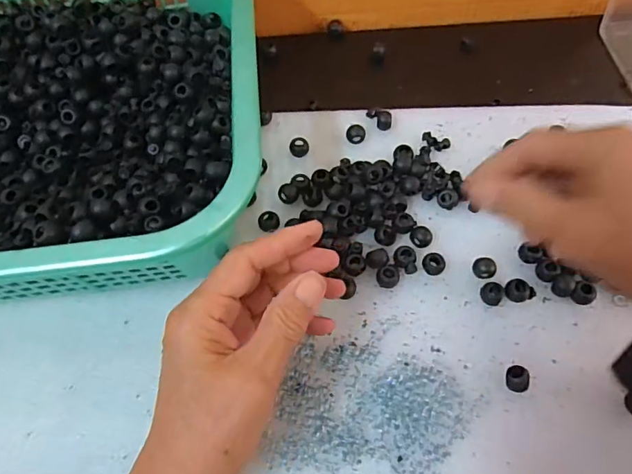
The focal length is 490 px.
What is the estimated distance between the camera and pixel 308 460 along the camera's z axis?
288 millimetres

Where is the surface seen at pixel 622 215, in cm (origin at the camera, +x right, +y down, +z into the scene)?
(13.2, -0.9, 21.2)

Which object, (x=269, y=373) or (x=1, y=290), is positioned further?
(x=1, y=290)

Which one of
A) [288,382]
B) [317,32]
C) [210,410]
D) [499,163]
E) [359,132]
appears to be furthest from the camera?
[317,32]

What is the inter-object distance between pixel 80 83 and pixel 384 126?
0.25 meters

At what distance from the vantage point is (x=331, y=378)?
311 millimetres

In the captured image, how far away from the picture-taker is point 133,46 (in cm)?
39.1

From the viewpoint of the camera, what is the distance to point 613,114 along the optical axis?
408mm

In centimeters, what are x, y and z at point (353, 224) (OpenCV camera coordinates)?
(2.7, -0.9, 35.8)

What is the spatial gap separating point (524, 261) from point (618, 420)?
0.11 metres

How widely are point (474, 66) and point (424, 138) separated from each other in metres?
0.12

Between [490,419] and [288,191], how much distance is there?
207 mm

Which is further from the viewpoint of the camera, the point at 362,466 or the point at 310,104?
the point at 310,104

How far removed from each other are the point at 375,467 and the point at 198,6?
0.39 m

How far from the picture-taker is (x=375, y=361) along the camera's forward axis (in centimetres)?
31.5

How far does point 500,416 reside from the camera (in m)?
0.30

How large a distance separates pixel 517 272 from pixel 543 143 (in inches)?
4.63

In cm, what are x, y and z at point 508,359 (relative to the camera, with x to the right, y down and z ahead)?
(12.3, 7.8, 31.4)

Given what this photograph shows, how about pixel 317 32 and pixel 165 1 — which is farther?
pixel 317 32

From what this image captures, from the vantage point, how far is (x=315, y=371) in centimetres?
31.3

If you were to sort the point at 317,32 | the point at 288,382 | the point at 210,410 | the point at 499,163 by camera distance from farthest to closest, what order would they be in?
the point at 317,32
the point at 288,382
the point at 499,163
the point at 210,410

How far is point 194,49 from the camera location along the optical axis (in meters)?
0.40

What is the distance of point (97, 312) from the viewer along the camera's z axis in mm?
345
